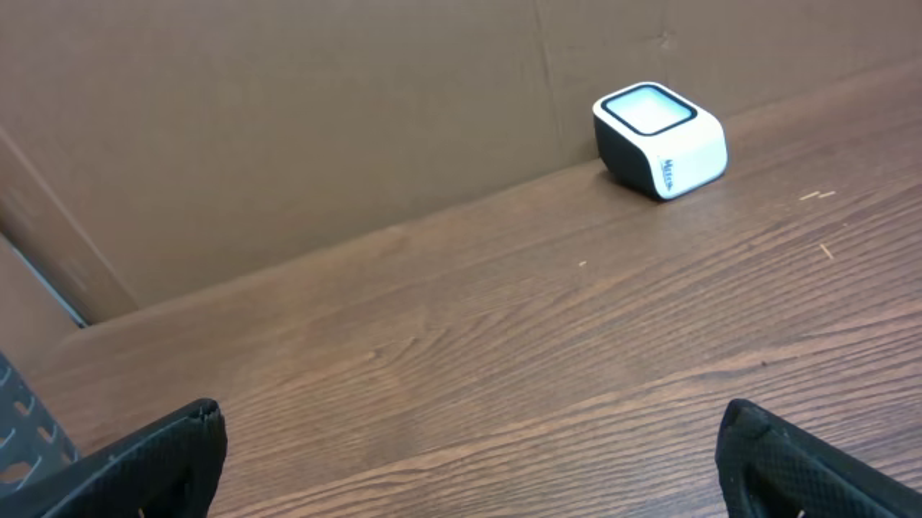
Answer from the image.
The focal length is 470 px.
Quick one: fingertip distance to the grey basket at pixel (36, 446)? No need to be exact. 298 millimetres from the fingertips.
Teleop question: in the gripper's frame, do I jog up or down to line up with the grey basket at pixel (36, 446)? Move down.
